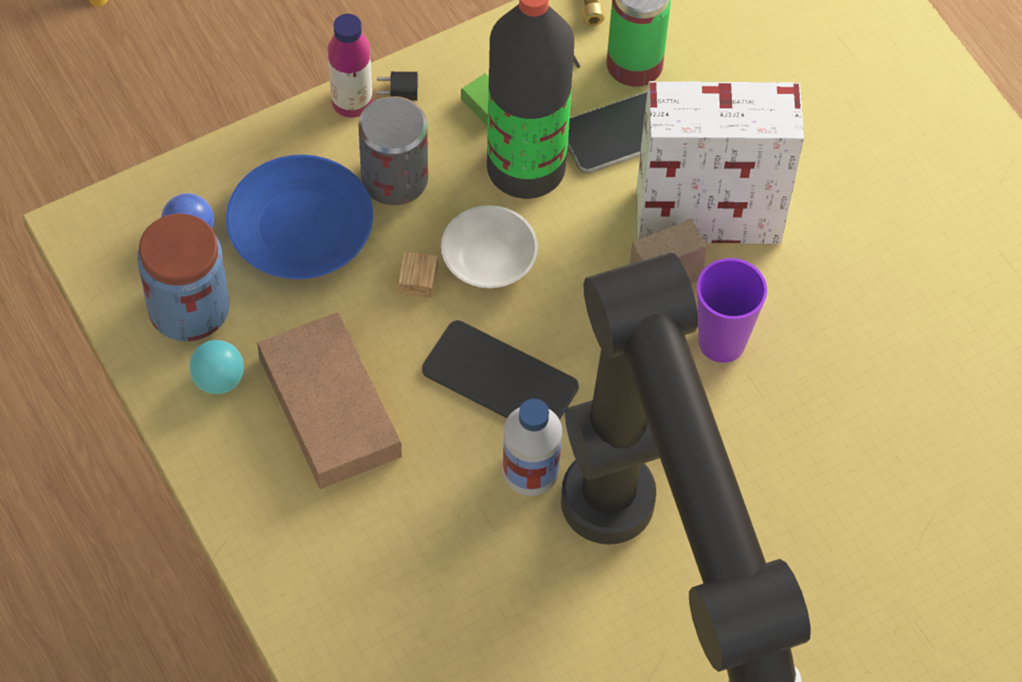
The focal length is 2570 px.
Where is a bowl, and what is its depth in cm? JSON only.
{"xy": [489, 246], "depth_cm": 279.6}
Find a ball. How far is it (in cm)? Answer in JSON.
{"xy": [216, 366], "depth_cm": 266.0}
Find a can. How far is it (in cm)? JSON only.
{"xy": [394, 150], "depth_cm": 273.0}
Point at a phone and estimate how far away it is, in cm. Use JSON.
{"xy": [496, 372], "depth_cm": 271.5}
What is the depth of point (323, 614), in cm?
258.4
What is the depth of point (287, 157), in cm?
282.3
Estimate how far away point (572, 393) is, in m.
2.705
